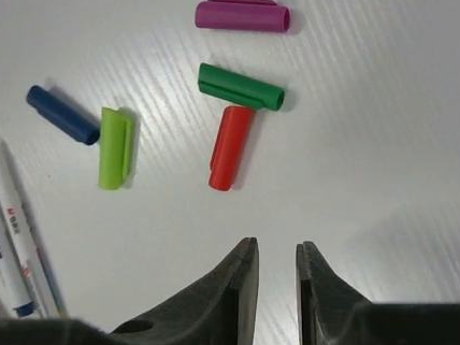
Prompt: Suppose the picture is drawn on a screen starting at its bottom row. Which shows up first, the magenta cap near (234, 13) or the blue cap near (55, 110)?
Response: The blue cap

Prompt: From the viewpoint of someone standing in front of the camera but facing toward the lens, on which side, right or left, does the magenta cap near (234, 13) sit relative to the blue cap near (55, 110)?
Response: Left

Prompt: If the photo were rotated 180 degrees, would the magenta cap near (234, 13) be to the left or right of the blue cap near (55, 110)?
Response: Left

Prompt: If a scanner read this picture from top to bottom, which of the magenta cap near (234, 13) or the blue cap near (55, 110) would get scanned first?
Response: The magenta cap

